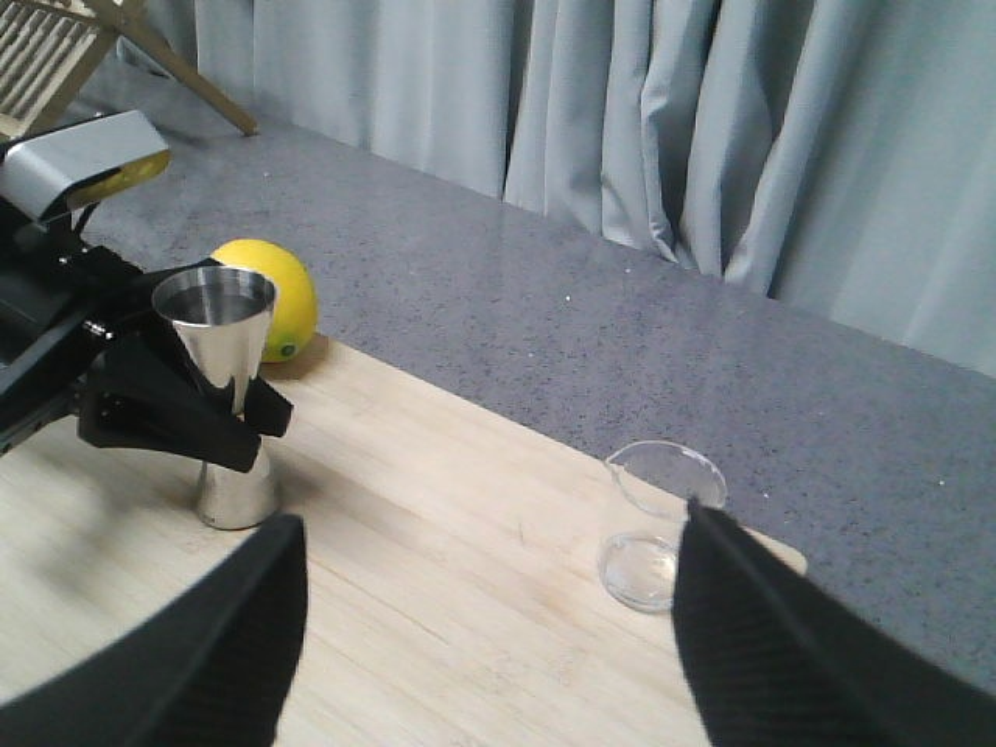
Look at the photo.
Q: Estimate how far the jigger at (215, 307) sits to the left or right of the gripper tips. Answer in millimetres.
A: left: 117
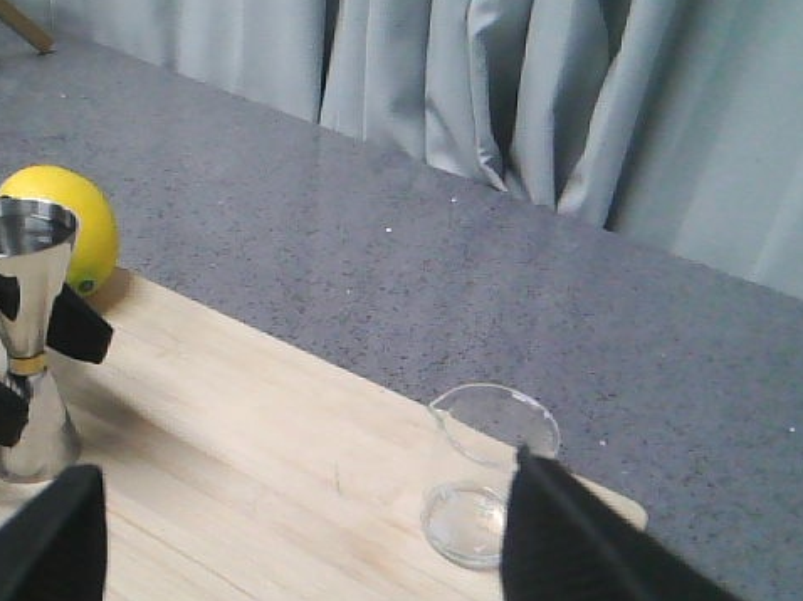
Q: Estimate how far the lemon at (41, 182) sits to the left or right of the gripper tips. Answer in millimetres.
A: left: 148
